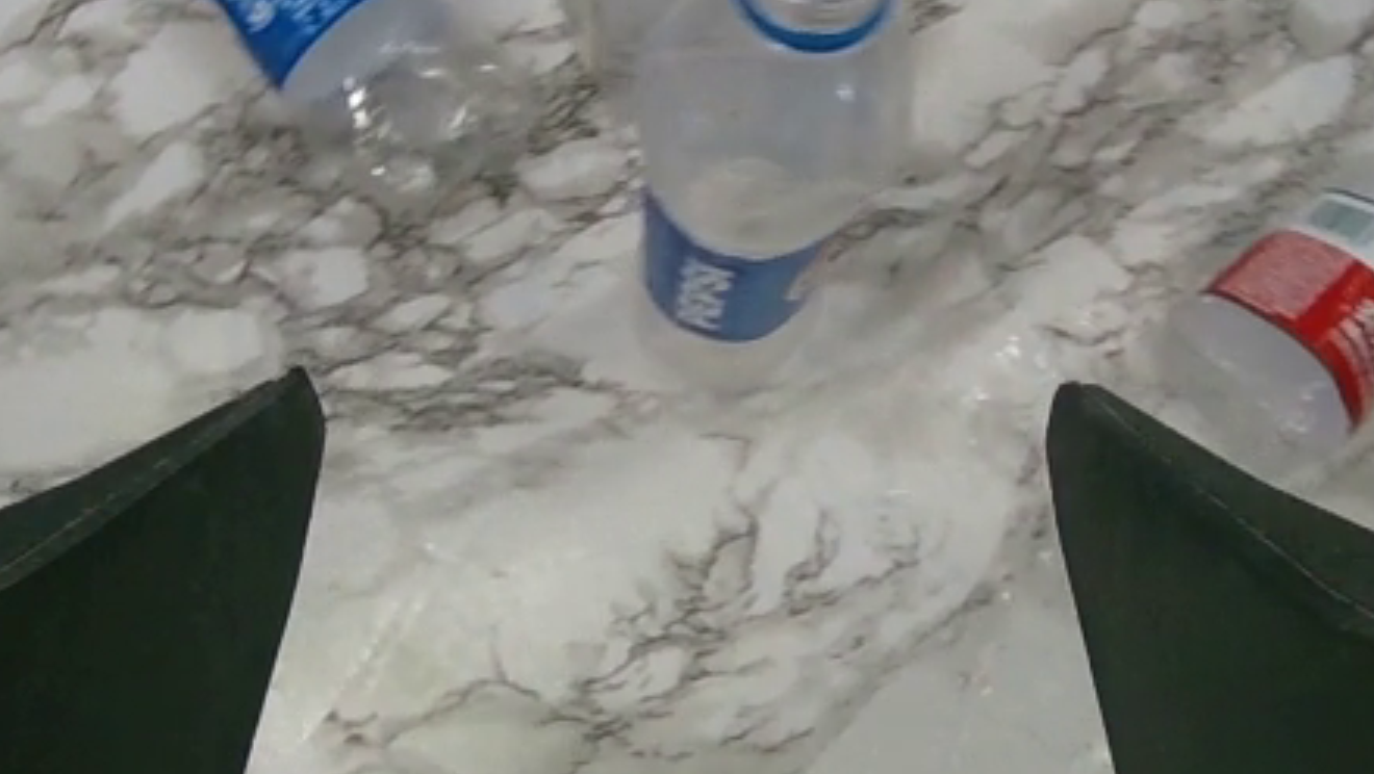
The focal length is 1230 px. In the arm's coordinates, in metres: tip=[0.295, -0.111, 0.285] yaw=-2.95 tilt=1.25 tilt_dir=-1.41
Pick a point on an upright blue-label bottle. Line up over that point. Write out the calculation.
Upright blue-label bottle: at (766, 117)
Spot straight below the gripper: (637, 613)
Gap right in the image ≈ 0.019 m
Gap up in the image ≈ 0.078 m
Image right, in the arm's axes = (cos(yaw), sin(yaw)) = (cos(-2.95), sin(-2.95)) = (-0.982, -0.190)
Image up, in the arm's axes = (-sin(yaw), cos(yaw)) = (0.190, -0.982)
Move = gap right * image right + gap up * image up = 0.019 * (-0.982, -0.190) + 0.078 * (0.190, -0.982) = (-0.004, -0.080) m
Goal = tip + move = (0.295, -0.111) + (-0.004, -0.080) = (0.291, -0.191) m
Length of the move = sqrt((-0.004)^2 + (-0.080)^2) = 0.080 m
Lined up already (within 0.02 m)? 0.080 >= 0.02, so no
